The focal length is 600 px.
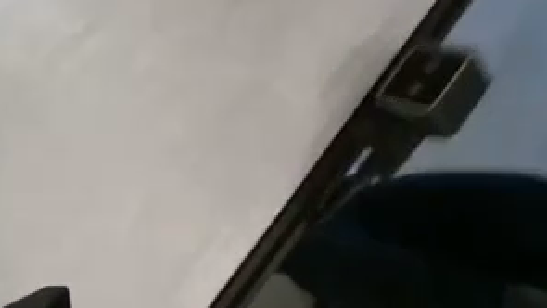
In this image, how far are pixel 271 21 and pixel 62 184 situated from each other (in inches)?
5.59

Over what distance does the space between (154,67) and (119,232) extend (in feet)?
0.287

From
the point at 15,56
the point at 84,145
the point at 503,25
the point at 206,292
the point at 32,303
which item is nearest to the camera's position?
the point at 32,303

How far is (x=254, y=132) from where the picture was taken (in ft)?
1.123

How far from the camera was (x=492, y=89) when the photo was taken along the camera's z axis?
1.651m

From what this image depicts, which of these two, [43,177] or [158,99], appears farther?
[158,99]

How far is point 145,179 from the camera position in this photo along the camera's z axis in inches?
12.30

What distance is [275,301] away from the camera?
139.4cm

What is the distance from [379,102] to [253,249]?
4.55 inches

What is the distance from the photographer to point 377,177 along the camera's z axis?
36.0 centimetres

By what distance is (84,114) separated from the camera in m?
0.290

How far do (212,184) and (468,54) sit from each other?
0.158m

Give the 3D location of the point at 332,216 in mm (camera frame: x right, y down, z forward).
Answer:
(36, 39, 372)

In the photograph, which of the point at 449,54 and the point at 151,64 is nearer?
the point at 151,64

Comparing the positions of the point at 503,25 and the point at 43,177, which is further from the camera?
the point at 503,25

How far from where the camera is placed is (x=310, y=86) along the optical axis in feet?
1.170

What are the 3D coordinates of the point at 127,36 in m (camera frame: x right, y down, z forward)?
(-0.072, -0.057, 0.295)

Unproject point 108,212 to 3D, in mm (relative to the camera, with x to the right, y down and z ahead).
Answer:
(-86, 30, 305)

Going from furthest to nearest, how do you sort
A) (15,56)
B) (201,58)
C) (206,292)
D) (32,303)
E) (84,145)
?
(206,292) → (201,58) → (84,145) → (15,56) → (32,303)

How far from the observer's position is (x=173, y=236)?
327 mm

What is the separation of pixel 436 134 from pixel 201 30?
0.467 ft

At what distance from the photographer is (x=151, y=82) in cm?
30.5

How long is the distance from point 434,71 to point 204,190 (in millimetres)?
146
